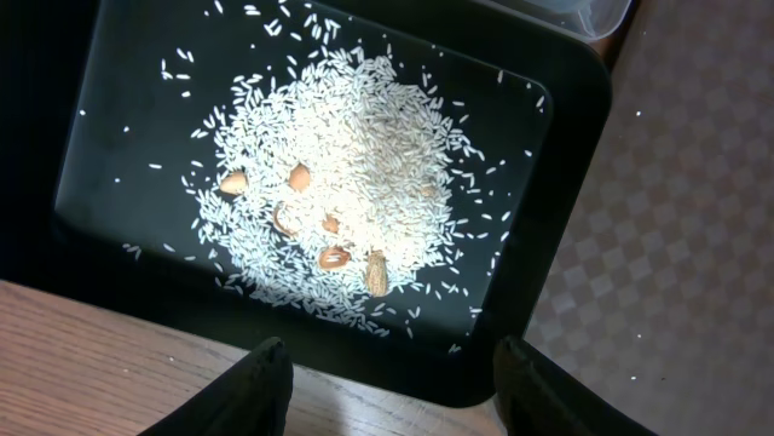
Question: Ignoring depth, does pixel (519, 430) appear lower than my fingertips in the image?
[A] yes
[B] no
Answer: A

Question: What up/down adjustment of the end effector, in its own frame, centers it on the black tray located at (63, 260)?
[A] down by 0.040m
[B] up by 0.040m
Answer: A

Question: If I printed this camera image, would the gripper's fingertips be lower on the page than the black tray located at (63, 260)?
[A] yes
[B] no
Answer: A

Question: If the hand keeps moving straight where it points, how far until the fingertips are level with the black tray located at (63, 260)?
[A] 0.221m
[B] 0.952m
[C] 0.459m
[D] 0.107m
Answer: D

